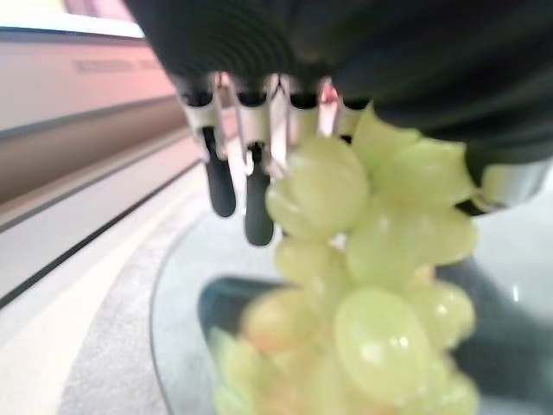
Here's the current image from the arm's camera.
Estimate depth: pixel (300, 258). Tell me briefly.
11.0 centimeters from the camera.
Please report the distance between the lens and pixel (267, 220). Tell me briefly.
13.4 centimeters, roughly.
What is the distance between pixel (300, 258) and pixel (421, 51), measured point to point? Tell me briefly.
Estimated: 8.0 centimeters.
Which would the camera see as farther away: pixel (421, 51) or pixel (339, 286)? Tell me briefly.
I'd go with pixel (339, 286).
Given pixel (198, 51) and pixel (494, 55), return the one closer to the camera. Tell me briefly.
It's pixel (494, 55).
